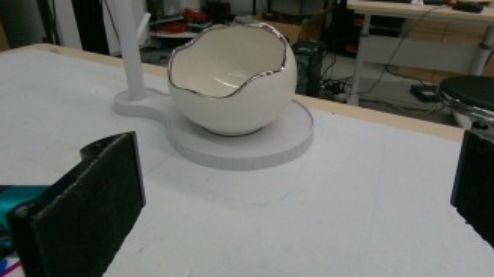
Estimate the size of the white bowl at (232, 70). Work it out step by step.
True span ≈ 12.6 cm
Opposite edges: (169, 79), (295, 79)
Span in the image = 295 - 169 = 126 px
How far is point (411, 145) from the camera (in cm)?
36.7
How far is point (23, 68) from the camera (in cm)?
53.4
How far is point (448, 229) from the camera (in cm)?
25.7
